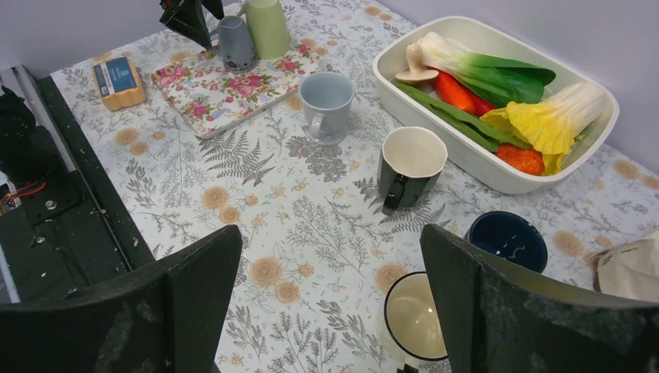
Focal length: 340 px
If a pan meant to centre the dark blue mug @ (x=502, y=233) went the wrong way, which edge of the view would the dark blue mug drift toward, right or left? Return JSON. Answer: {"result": "right"}
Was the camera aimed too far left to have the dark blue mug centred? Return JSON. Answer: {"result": "yes"}
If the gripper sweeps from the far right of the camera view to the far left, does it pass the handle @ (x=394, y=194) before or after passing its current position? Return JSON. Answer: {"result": "before"}
